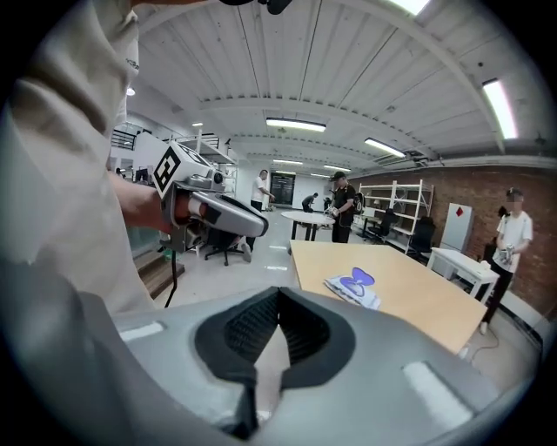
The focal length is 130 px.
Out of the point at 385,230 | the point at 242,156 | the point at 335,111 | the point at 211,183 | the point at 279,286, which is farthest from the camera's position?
the point at 242,156

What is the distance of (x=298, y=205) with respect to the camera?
553.9 cm

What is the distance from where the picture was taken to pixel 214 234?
0.668ft

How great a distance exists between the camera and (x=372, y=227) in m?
3.705

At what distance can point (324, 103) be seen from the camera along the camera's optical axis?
6.184 feet

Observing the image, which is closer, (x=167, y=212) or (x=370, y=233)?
(x=167, y=212)

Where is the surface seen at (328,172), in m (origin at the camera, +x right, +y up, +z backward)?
(2.048, 2.043, -5.073)

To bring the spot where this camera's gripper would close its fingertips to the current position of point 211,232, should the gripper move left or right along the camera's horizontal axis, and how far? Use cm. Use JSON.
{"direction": "left", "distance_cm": 10.4}

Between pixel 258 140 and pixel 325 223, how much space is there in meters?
3.551

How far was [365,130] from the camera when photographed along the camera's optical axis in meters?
2.458

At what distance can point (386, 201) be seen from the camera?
3.885 meters

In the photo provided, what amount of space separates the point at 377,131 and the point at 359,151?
1998 millimetres

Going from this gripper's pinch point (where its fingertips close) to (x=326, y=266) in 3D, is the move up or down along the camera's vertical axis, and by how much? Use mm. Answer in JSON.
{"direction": "down", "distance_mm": 195}

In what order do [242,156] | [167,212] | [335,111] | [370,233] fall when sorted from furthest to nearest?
[242,156] > [370,233] > [335,111] > [167,212]

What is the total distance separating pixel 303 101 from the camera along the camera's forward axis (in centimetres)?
192.5

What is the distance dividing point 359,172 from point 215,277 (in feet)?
20.954

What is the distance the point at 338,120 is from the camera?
2.363 meters

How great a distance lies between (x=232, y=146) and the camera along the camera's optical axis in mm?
4337

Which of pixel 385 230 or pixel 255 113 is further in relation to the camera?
pixel 385 230

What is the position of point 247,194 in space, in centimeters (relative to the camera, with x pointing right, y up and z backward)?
(-136.6, 118.6, -552.0)

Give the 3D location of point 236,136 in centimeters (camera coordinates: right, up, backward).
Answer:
(-142.9, 285.9, -380.6)

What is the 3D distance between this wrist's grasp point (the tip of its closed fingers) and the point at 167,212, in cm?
16.7

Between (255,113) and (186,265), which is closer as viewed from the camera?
(186,265)

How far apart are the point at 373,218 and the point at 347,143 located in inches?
102.60

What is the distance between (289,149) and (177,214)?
5.295 metres

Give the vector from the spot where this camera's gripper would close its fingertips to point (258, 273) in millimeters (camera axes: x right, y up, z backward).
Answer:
(-289, -704, -1721)

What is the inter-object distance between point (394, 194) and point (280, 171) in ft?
13.689
